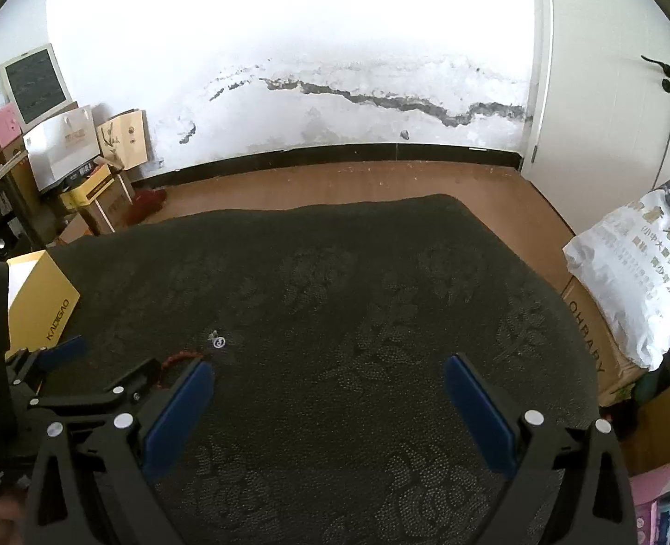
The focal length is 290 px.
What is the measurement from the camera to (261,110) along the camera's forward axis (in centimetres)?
127.8

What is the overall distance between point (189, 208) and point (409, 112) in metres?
1.263

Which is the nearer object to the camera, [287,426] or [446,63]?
[287,426]

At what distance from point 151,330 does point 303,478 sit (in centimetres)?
23.9

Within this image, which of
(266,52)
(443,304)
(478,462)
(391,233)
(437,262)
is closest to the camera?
(478,462)

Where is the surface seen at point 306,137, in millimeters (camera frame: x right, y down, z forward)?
(-149, -723, 1405)

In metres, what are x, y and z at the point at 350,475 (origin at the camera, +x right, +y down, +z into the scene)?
(0.013, 0.156, 0.178)

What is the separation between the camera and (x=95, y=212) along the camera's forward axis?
41.53 inches

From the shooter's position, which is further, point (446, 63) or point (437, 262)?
point (446, 63)

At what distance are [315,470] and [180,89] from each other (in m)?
1.692

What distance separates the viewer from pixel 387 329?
270 millimetres

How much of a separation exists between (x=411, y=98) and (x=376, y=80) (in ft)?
0.667

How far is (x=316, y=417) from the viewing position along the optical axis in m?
0.215

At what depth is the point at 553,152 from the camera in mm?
1056

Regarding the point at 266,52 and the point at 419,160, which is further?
the point at 419,160

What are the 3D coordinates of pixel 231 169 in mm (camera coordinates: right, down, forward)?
(-602, -602, 1510)

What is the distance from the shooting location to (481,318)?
26.8 centimetres

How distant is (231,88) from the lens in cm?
117.2

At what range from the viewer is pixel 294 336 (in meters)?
0.271

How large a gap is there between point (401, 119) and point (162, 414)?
156.9 cm

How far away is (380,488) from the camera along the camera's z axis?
0.168 metres

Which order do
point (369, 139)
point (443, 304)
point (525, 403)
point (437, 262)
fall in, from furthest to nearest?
1. point (369, 139)
2. point (437, 262)
3. point (443, 304)
4. point (525, 403)

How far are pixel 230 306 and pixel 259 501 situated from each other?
0.205m
